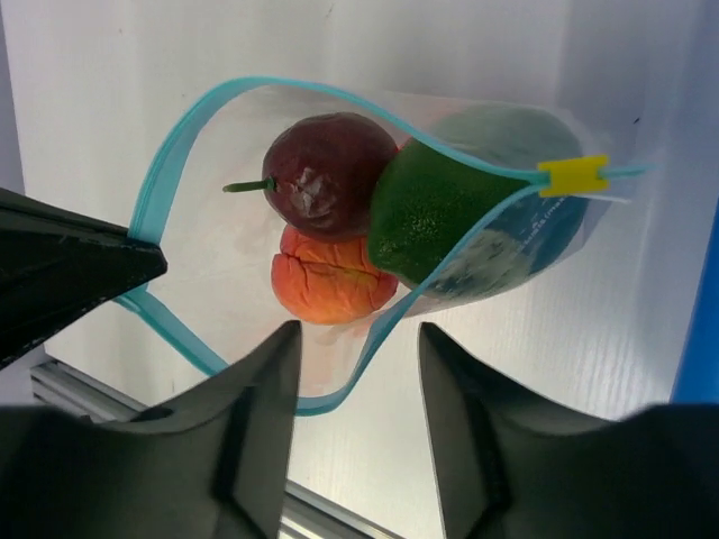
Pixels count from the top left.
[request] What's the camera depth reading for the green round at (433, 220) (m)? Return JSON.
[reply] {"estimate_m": 0.149}
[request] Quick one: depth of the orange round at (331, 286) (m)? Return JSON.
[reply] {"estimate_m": 0.220}
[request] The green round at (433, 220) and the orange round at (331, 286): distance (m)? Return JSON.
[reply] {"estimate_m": 0.085}
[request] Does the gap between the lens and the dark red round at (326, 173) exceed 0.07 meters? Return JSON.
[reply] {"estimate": true}
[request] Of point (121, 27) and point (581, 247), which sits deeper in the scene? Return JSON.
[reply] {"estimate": "point (121, 27)"}
